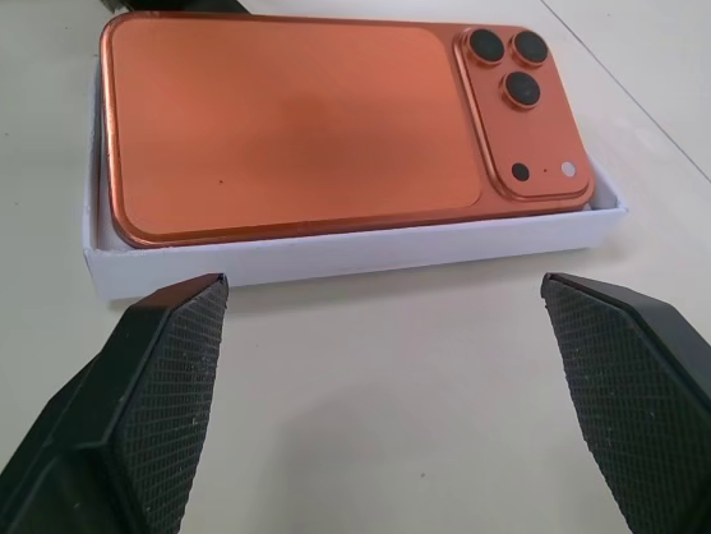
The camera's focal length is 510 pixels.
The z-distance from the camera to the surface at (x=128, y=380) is 62mm.
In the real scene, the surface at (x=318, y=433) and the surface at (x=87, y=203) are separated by 88mm, point to point.
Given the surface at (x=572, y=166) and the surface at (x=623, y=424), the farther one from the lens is the surface at (x=572, y=166).
